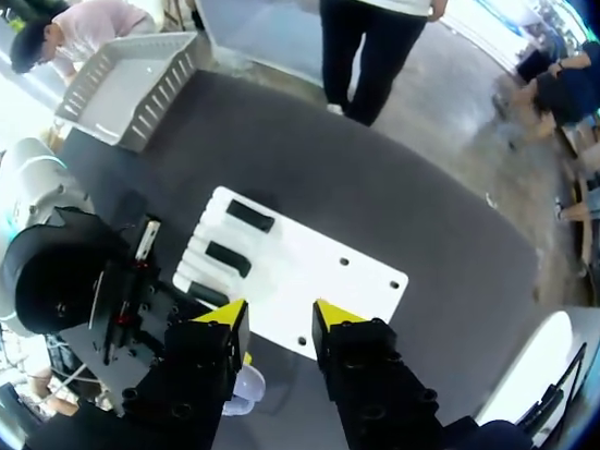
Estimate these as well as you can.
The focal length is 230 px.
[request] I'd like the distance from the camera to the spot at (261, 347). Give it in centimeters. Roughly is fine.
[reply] 28
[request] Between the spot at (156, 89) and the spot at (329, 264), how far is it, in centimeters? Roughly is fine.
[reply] 37
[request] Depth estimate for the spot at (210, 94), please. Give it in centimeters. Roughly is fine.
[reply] 33
